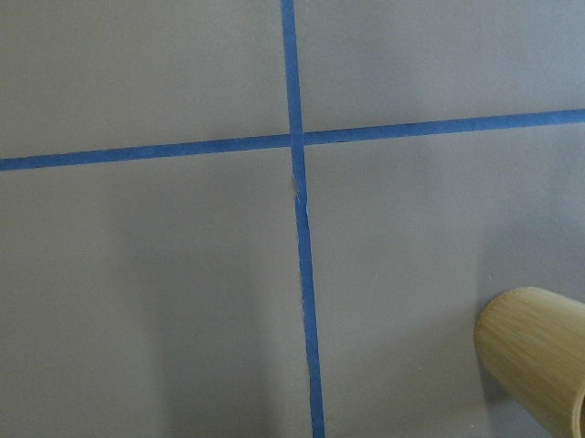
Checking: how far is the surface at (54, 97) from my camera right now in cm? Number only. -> 34.0
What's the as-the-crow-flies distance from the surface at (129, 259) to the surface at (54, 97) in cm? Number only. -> 14.5
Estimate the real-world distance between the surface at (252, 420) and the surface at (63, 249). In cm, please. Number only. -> 20.7
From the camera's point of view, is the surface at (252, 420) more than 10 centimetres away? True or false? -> True
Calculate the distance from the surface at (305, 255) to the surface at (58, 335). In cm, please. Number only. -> 21.3
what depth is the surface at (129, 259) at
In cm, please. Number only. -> 34.2
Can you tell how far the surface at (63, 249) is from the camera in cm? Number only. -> 34.3
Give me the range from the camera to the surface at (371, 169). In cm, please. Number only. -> 33.3
